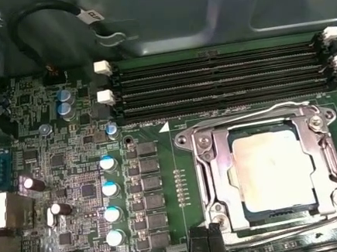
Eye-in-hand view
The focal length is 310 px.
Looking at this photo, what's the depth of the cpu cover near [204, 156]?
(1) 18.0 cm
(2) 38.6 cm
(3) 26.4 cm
(1)
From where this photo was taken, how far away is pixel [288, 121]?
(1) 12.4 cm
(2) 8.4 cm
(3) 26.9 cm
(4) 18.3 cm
(4)
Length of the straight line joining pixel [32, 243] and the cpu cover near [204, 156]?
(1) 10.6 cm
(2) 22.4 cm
(1)
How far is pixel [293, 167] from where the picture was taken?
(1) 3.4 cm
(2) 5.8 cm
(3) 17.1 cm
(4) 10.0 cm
(3)
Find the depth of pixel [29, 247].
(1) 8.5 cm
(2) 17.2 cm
(2)
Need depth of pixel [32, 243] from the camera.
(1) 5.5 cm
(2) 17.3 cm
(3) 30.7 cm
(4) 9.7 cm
(2)
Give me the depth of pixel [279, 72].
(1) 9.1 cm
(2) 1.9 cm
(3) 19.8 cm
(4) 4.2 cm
(3)
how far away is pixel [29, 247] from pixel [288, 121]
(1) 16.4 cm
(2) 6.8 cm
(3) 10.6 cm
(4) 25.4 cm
(1)
